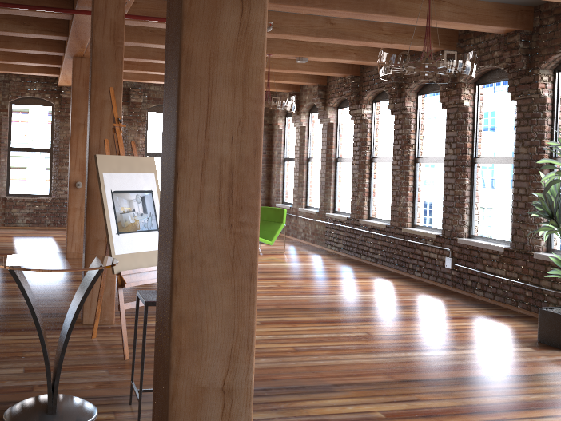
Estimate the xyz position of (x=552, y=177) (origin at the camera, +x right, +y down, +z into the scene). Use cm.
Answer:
(245, -30, 652)

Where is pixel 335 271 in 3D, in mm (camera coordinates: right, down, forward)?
(811, 900, 10673)

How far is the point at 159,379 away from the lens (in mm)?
2445

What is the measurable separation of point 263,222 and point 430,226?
140 inches

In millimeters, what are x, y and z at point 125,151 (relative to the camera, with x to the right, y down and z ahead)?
(-3447, -1316, 15585)

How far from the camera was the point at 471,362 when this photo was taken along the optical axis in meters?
5.87

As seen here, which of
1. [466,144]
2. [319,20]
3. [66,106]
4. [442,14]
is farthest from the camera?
[66,106]

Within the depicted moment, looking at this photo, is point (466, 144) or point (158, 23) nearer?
point (158, 23)

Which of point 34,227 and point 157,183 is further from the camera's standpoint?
point 34,227

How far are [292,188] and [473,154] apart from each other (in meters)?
6.81

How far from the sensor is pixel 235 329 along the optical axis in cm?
236

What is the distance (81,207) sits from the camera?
1066 centimetres

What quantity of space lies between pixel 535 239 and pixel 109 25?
5075 millimetres

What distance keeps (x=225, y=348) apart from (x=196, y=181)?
558mm

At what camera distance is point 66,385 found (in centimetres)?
475

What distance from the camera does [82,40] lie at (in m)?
9.02

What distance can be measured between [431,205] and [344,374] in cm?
531

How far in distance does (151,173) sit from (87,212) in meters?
0.85

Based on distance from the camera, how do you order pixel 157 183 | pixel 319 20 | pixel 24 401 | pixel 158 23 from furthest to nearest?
1. pixel 319 20
2. pixel 158 23
3. pixel 157 183
4. pixel 24 401

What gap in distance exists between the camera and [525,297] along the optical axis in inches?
317

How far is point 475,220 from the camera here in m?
9.22

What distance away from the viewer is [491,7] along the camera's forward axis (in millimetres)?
7664

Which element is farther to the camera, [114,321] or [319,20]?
[319,20]
